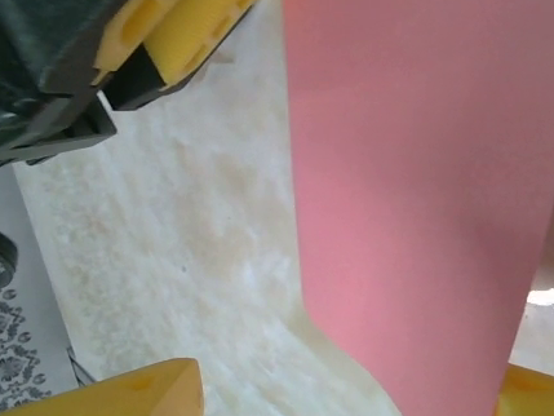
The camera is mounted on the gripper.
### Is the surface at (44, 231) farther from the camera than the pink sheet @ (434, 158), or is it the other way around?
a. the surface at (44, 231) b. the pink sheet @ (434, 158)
a. the surface at (44, 231)

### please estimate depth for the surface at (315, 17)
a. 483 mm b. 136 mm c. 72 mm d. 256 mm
b. 136 mm

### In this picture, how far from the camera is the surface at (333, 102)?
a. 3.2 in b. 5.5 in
b. 5.5 in

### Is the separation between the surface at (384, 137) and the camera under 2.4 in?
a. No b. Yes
a. No

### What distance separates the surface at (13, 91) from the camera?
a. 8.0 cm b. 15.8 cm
a. 8.0 cm

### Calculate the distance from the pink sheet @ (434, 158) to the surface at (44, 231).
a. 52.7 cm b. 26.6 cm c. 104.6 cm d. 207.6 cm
a. 52.7 cm

